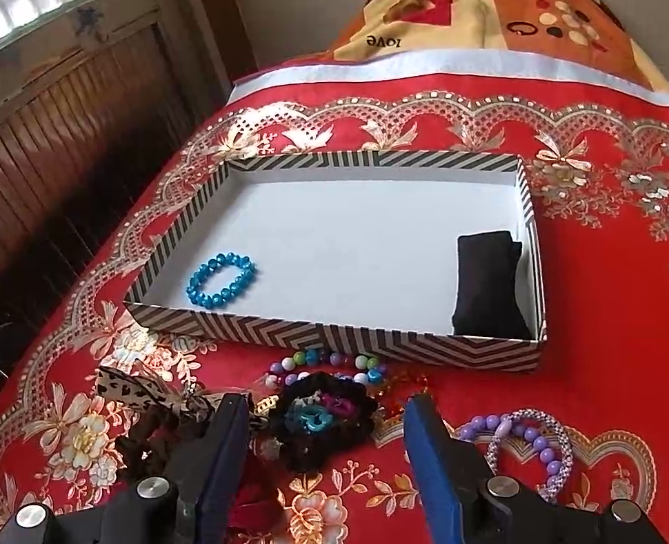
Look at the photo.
The surface at (383,353) and the surface at (624,40) are 68.3 cm apart.
Along the optical axis, the surface at (85,88) lies beyond the surface at (211,393) by 24.8 cm.
The distance from the camera to the surface at (22,166) is 45.9 cm.
The distance from the surface at (85,88) to the surface at (22,166) is 17.3 cm.
In camera coordinates, the surface at (403,447) has a depth of 24.5 cm.
The surface at (383,353) sits 28.0 cm from the camera.
The range from the camera to the surface at (127,166) is 66.4 cm.
The distance from the camera to the surface at (624,40) is 51.5 cm.
